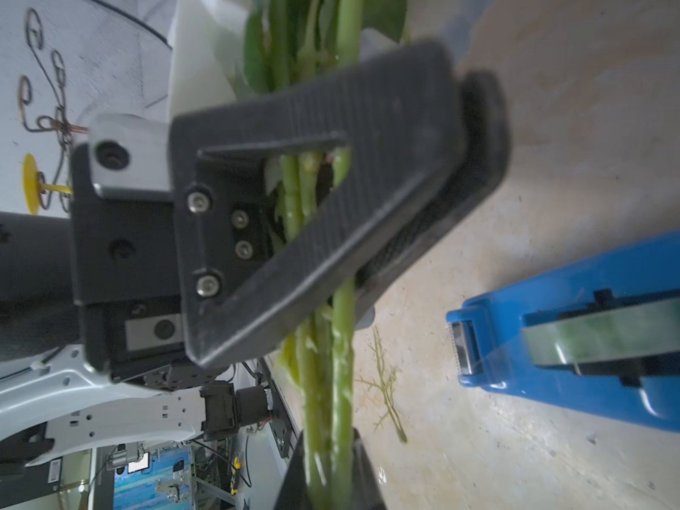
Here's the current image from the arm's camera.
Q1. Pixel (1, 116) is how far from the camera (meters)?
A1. ~0.478 m

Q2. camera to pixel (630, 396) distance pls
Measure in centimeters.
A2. ~10.0 cm

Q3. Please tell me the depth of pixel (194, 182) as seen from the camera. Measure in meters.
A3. ~0.072 m

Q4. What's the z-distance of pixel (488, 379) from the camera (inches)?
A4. ~6.0 in

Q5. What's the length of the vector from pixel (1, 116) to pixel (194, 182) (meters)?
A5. ~0.710 m

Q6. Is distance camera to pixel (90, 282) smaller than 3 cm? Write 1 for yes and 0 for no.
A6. 0

